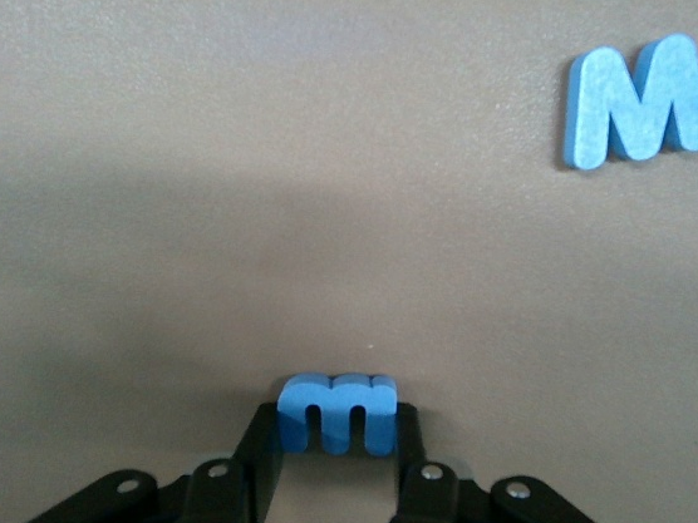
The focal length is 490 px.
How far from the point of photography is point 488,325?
149mm

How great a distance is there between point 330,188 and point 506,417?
92 millimetres

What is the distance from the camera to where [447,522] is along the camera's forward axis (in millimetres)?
92

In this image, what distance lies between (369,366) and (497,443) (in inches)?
1.97

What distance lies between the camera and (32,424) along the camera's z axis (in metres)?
0.160

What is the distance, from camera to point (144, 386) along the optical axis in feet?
0.513

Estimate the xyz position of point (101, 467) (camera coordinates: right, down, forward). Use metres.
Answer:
(-0.082, 0.068, 0.162)

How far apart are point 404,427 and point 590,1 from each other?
13.1 cm

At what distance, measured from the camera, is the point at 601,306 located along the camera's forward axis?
0.147m

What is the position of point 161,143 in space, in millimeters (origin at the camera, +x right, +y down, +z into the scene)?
(-54, -34, 142)

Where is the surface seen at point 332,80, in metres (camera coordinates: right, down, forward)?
(-0.005, -0.051, 0.137)

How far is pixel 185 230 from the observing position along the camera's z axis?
0.480 feet

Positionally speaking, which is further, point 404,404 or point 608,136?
point 404,404

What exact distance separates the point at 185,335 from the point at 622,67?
5.79 inches

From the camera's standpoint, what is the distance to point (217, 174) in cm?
14.3

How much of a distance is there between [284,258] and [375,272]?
28 mm

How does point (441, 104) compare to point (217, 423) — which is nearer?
point (441, 104)

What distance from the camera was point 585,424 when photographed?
155 mm

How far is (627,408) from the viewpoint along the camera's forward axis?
153 millimetres

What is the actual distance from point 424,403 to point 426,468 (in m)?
0.038
